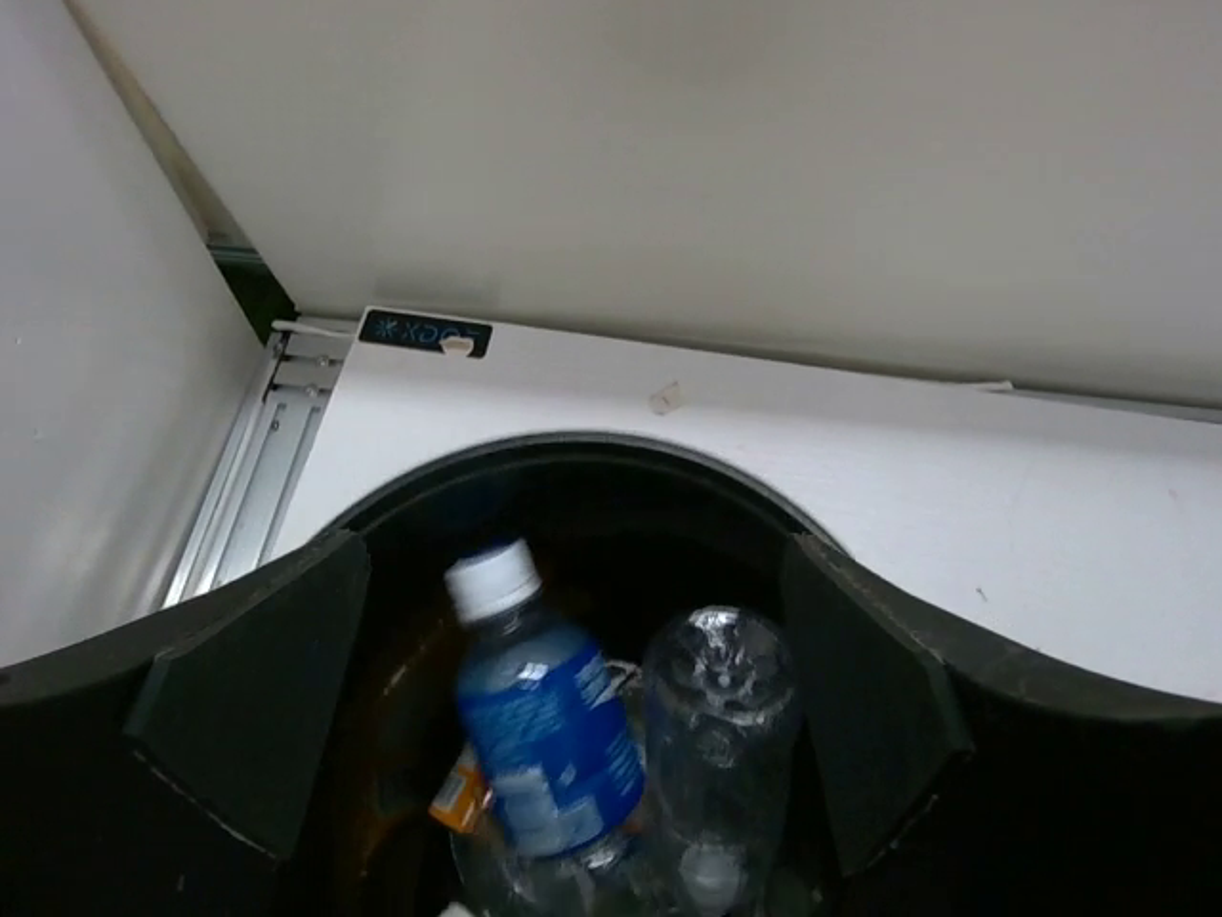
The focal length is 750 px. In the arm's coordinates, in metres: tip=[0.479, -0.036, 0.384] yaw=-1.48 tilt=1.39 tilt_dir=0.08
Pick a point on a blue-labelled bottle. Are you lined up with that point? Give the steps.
Blue-labelled bottle: pixel (541, 707)
Going straight down, the gripper lands at: (580, 691)
Error right in the picture: about -0.014 m
Error up in the picture: about -0.006 m
Picture right, in the arm's axes = (cos(yaw), sin(yaw)) = (cos(-1.48), sin(-1.48)) = (0.091, -0.996)
Picture up, in the arm's axes = (-sin(yaw), cos(yaw)) = (0.996, 0.091)
Move = error right * picture right + error up * picture up = -0.014 * (0.091, -0.996) + (-0.006) * (0.996, 0.091) = (-0.007, 0.013) m
Goal = tip + move = (0.479, -0.036) + (-0.007, 0.013) = (0.472, -0.023) m
Distance to move = sqrt((-0.007)^2 + 0.013^2) = 0.015 m
Lined up (within 0.02 m)? 0.015 < 0.02, so yes
